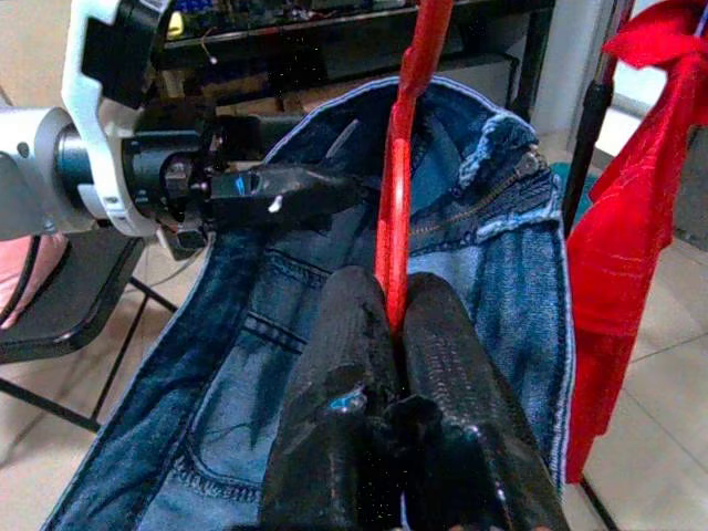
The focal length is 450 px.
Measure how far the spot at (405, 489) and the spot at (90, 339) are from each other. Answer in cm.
About 89.0 centimetres.
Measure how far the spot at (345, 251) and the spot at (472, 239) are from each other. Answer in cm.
About 6.7 centimetres.
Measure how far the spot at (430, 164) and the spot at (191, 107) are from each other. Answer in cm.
About 11.5 centimetres.
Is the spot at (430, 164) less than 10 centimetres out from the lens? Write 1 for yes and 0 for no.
0
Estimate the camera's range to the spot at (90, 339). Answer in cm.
It's about 80.1 centimetres away.
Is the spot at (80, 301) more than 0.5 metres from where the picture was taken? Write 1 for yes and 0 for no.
1
